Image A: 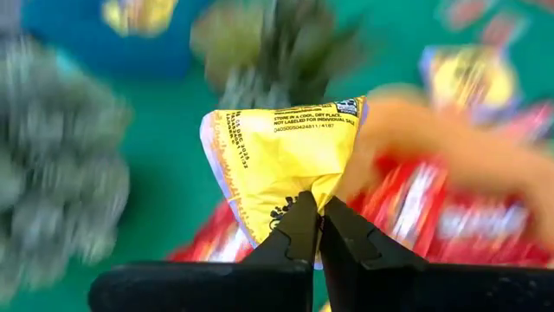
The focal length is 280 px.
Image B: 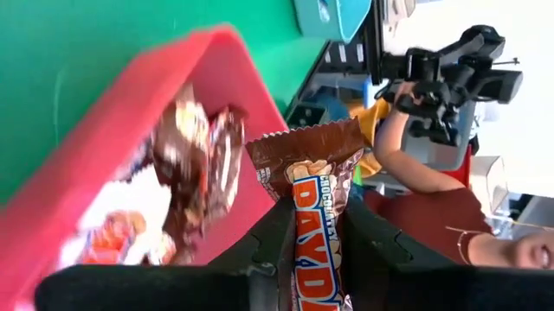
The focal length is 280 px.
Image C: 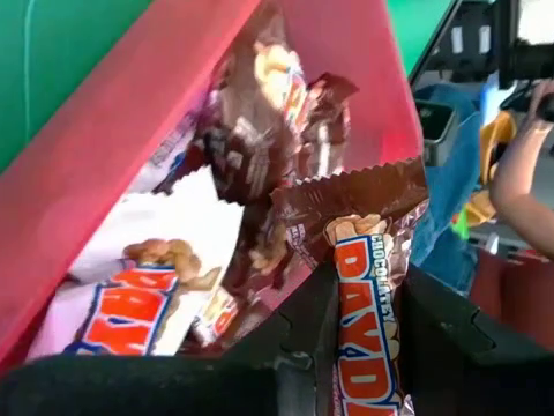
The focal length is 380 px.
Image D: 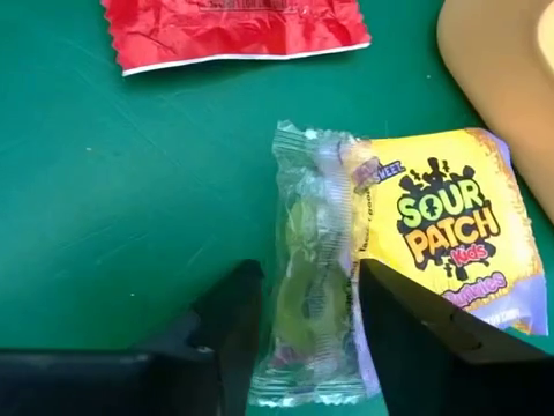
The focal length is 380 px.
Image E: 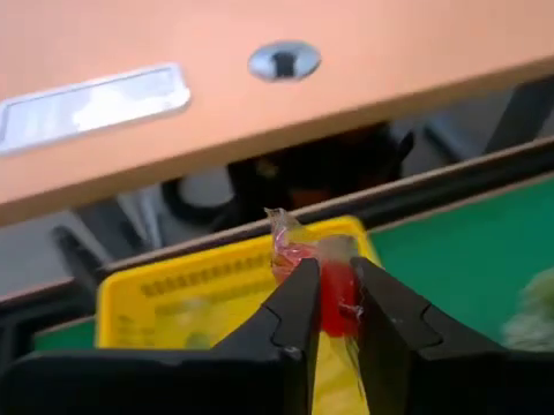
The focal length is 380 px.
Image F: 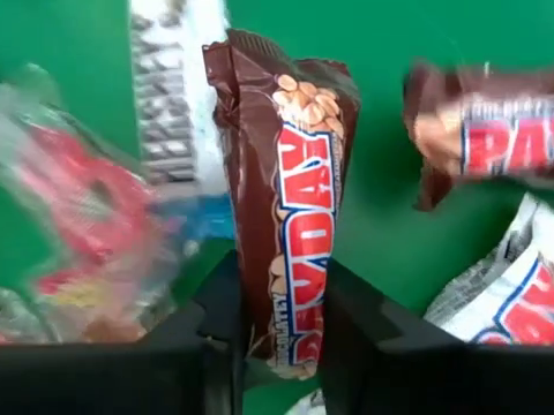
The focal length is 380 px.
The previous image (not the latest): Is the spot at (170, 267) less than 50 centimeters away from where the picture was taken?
yes
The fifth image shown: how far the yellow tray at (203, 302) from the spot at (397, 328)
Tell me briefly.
19.7 centimeters
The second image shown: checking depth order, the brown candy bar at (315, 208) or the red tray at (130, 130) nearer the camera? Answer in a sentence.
The brown candy bar is nearer.
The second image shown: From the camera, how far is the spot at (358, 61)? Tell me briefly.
About 71.3 centimeters from the camera.
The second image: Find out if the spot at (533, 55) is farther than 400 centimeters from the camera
no
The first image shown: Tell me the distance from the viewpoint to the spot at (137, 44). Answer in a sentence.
I'd estimate 23.6 centimeters.
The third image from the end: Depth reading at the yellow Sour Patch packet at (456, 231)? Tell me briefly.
Depth: 11.9 centimeters.
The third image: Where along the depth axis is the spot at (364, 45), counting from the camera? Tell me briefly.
Looks like 14.1 centimeters.
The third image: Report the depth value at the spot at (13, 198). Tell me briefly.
Maybe 10.2 centimeters.
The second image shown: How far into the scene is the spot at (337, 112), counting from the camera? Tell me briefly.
Looks like 43.8 centimeters.
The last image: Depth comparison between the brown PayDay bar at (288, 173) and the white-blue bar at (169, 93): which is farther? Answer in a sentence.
The white-blue bar, it's more distant.
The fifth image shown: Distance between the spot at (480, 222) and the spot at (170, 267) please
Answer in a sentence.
It comes to 23.5 centimeters.
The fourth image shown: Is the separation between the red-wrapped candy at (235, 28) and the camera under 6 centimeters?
no
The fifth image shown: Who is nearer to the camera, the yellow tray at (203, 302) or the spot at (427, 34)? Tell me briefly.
Closer: the yellow tray at (203, 302)
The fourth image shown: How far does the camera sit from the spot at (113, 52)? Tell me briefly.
9.7 centimeters from the camera.
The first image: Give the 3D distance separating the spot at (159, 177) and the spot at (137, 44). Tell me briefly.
Straight line: 11.4 centimeters.
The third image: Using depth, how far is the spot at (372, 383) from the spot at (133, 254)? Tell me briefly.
About 6.1 centimeters apart.
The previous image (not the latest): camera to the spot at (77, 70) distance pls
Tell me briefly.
Roughly 41.0 centimeters from the viewpoint.
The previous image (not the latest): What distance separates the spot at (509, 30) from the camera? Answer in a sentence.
The camera is 42.5 centimeters from the spot at (509, 30).
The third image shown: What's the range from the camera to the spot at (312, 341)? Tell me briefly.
Maybe 6.0 centimeters.
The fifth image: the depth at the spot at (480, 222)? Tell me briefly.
Maybe 28.9 centimeters.
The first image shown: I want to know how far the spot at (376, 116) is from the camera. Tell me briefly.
Roughly 20.7 centimeters.
